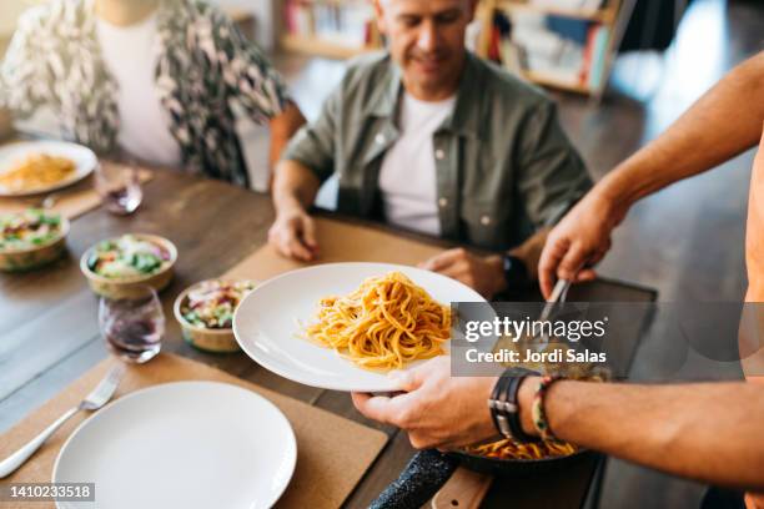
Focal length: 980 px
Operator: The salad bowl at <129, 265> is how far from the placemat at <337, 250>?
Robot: 31 cm.
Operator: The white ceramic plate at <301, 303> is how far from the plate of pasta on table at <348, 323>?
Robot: 7 cm.
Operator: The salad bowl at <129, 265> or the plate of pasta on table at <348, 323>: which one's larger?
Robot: The plate of pasta on table.
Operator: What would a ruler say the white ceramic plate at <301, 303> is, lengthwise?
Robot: 29 cm.
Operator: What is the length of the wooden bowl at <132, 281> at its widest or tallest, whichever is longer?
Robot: 12 cm.
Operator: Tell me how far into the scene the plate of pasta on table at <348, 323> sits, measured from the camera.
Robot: 119 cm.
